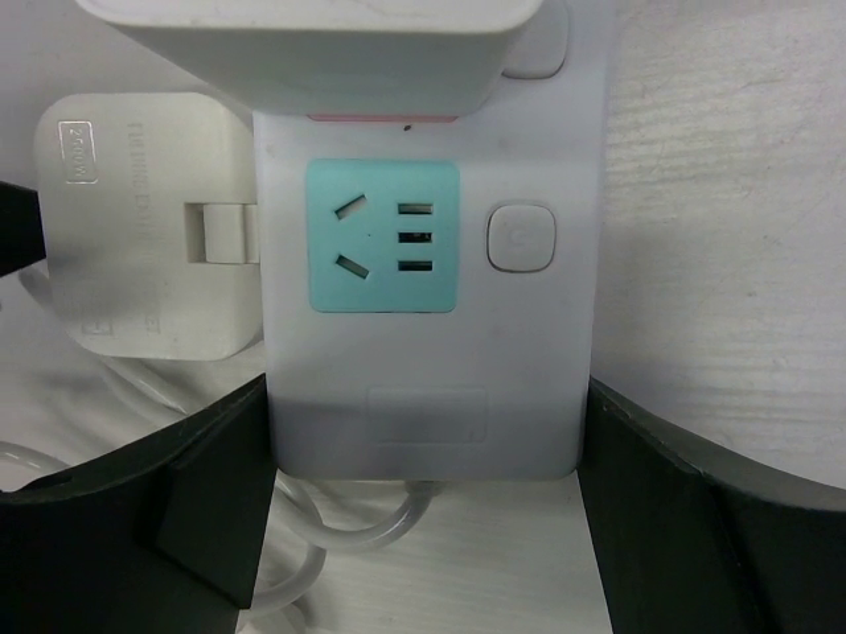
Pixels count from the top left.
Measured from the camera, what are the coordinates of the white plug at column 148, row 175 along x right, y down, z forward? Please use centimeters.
(-6.9, -3.6, 12.5)
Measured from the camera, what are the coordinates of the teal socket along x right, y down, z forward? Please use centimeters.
(-1.1, -2.4, 11.3)
